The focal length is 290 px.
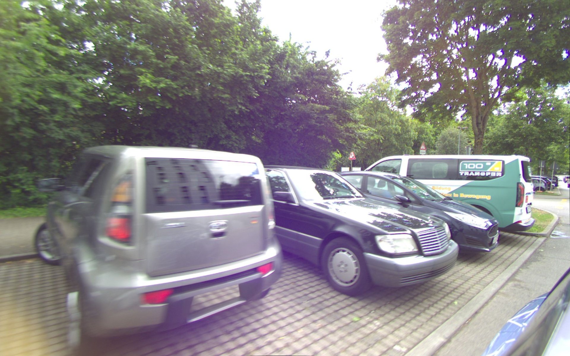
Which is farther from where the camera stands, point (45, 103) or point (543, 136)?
point (543, 136)

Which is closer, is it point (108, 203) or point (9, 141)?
point (108, 203)

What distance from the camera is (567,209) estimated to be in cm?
1313

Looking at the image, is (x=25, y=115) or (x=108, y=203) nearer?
(x=108, y=203)

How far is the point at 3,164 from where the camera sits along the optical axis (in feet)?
24.2

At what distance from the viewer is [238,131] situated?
38.6ft

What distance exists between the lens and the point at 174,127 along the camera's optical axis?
10.0 meters

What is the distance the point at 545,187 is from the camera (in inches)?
1135

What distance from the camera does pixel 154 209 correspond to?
248cm

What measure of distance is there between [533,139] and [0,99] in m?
36.4

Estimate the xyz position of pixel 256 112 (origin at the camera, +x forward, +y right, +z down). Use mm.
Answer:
(11197, -946, -2259)

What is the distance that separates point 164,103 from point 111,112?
1.64 meters

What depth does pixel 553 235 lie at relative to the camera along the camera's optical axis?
7.67 m

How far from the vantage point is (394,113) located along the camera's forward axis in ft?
146

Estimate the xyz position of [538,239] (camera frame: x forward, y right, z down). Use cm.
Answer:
(699, 612, 149)

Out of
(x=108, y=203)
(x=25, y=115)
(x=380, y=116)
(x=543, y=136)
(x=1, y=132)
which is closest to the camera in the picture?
(x=108, y=203)

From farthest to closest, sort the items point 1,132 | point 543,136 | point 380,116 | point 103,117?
point 380,116 → point 543,136 → point 103,117 → point 1,132

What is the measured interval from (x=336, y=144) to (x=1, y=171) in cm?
1159

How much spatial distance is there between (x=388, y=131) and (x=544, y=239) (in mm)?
37866

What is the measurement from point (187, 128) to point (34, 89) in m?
4.23

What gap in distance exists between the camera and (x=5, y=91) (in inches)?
255

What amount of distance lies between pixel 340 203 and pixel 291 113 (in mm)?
7232

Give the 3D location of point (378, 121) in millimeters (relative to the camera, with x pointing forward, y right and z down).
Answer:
(43414, 14283, -7492)
